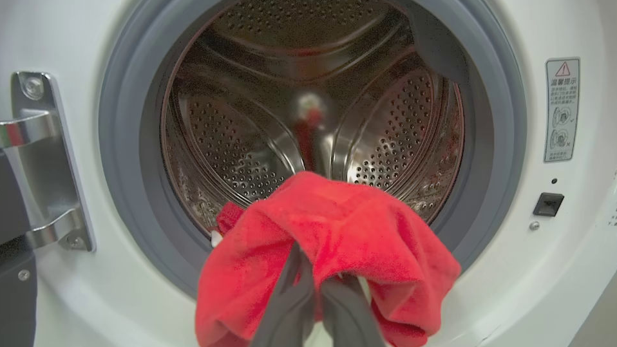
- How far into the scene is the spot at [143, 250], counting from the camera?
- The spot at [143, 250] sits about 26.5 cm away.
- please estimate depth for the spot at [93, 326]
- 27.6 cm.
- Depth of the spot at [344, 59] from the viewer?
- It's roughly 49.8 cm from the lens.
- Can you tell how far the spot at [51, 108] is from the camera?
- About 21.6 cm.
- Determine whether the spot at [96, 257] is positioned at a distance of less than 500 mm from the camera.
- Yep
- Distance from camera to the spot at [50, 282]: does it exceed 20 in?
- Nope
